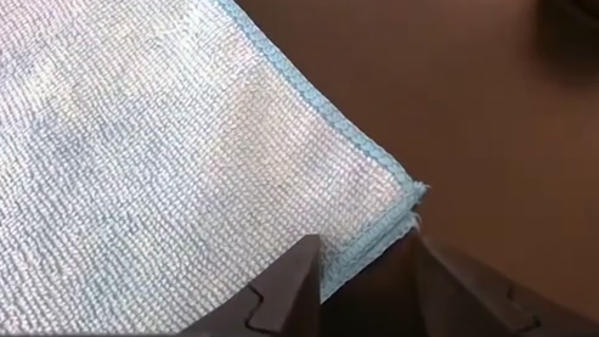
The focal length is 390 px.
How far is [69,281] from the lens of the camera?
0.378 feet

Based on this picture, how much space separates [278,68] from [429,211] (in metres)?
0.063

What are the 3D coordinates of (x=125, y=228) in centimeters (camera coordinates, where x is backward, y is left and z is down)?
(-11.7, 5.0, 1.7)

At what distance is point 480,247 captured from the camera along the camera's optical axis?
0.338 ft

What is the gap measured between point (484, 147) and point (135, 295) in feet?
0.352

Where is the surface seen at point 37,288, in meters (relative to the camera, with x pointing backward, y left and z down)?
(-0.116, 0.074, 0.034)

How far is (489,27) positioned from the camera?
0.122m

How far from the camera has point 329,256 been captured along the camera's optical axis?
10.6cm

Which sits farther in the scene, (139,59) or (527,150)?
(139,59)

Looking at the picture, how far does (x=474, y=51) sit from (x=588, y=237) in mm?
64

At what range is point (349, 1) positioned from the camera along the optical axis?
0.428 feet

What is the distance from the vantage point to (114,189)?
0.398 feet

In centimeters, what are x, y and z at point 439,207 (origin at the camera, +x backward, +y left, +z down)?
(-10.8, -4.0, 1.1)

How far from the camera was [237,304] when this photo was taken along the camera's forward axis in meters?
0.068

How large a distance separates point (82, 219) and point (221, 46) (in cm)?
6.7

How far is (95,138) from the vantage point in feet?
0.416

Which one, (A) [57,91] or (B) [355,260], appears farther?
(A) [57,91]

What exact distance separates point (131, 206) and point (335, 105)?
0.221 ft

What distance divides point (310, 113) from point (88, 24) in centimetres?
8.2

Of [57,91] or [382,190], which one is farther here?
[57,91]

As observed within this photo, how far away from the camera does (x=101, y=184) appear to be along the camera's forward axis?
0.122 metres
